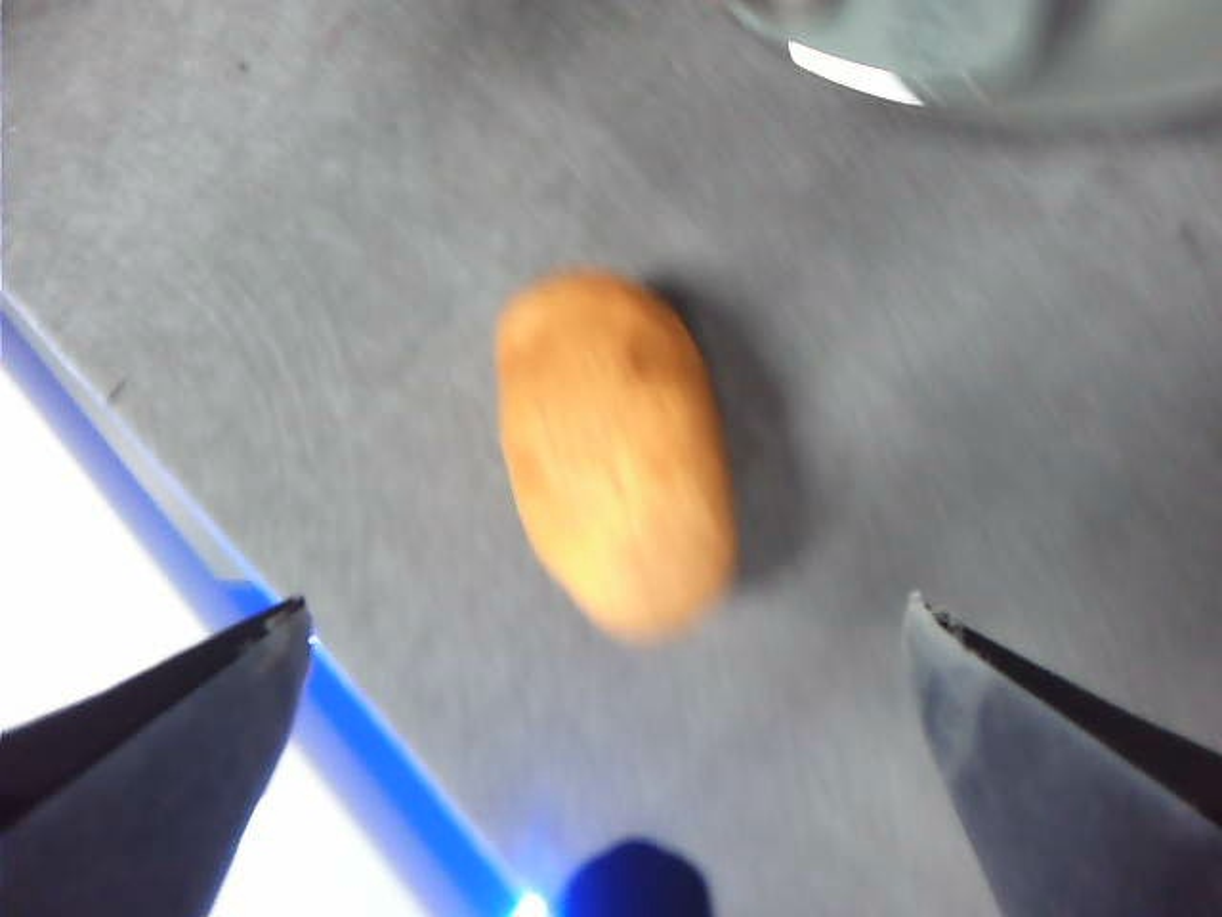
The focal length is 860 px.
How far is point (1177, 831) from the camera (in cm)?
8.0
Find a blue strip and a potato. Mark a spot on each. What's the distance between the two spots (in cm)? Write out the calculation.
Blue strip: at (356, 730), depth: about 27.3 cm
Potato: at (615, 449), depth: about 20.5 cm
Offset across the image: about 12.1 cm
Depth offset = 27.3 - 20.5 = 6.8 cm
Distance = sqrt(offset across the image^2 + depth offset^2) = sqrt(12.1^2 + 6.8^2) = 13.9 cm
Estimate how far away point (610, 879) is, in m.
0.252
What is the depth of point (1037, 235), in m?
0.234
